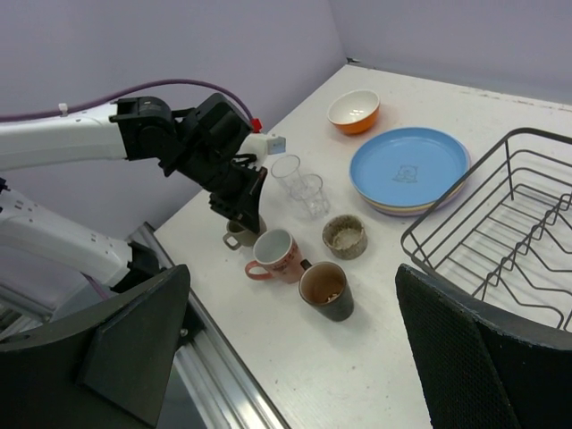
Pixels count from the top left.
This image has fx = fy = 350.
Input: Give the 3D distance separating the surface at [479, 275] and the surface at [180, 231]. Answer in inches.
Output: approx 24.4in
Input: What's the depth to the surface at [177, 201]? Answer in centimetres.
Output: Maybe 91.0cm.
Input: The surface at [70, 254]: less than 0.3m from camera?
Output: nope
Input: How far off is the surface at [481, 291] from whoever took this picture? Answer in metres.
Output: Somewhere near 0.472m.
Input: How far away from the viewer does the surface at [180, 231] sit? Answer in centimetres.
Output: That's 81.6cm.
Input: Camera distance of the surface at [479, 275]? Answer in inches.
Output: Maybe 19.0in.
